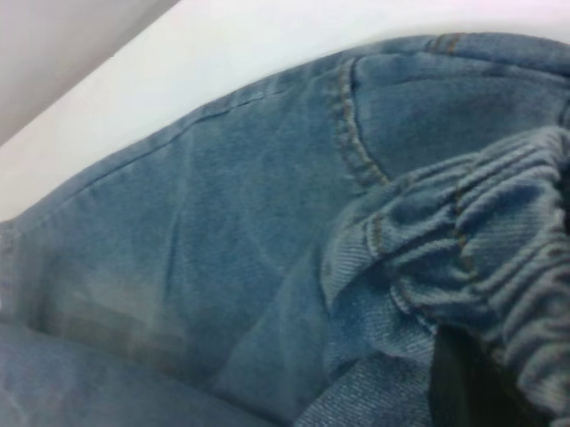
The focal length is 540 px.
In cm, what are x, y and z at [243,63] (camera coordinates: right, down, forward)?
(-2.0, -8.6, 30.1)

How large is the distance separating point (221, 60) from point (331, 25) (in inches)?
3.21

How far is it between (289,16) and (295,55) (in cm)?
2.1

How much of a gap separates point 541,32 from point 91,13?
0.319 metres

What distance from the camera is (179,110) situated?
340 millimetres

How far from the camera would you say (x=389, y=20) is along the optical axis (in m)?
0.237

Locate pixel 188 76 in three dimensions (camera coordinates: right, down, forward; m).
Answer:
(-0.057, -0.088, 0.337)

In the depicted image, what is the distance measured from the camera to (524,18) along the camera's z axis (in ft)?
0.647

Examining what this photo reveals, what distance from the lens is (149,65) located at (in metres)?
0.369

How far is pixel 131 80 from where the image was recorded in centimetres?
38.4

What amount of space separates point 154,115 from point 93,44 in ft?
0.379

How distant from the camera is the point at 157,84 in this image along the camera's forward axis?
1.185 ft

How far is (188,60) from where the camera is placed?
0.338 metres

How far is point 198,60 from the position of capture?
0.331 metres

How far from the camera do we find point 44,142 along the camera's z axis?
473 mm

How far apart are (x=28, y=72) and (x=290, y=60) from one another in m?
0.285

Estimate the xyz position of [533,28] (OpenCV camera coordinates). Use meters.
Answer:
(0.090, -0.068, 0.195)
